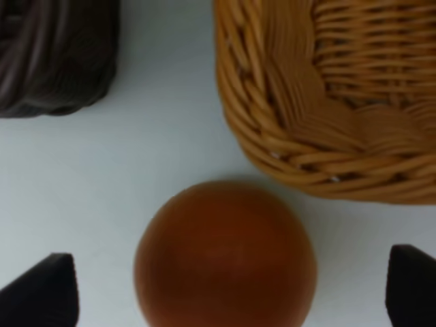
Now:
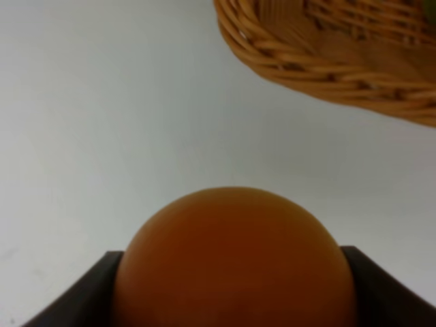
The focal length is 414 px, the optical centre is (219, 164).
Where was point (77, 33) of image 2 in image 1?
[104, 183]
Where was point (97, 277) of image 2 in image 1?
on the gripper
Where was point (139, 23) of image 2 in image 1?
[164, 156]
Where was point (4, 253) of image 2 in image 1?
out of view
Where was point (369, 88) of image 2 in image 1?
out of view
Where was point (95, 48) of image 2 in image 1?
[125, 194]
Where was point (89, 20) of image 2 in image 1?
[114, 167]
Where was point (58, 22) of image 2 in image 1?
[84, 177]
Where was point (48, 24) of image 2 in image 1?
[73, 182]
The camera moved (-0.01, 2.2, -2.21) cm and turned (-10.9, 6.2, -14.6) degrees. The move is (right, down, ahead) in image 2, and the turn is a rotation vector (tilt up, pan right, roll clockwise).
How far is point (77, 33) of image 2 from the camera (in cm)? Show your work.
In image 1: (104, 183)
Lens distortion: small
With the camera's turn undone = (104, 183) rotated by (10.9, -6.2, 14.6) degrees = (61, 66)
Parallax in y = 66 − 33 = 33 px
Pixels from centre = 66 − 164 = -98 px
Depth = (focal length × move down − pixels from centre × move ahead) / parallax = (414 × 2.2 − (-98) × (-2.21)) / 33 = (910.8 − 216.58) / 33 = 694.22 / 33 = 21.0 cm
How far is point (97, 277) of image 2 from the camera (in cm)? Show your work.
In image 1: it moves with the camera, so can't triangulate
Depth ≈ 11.1 cm
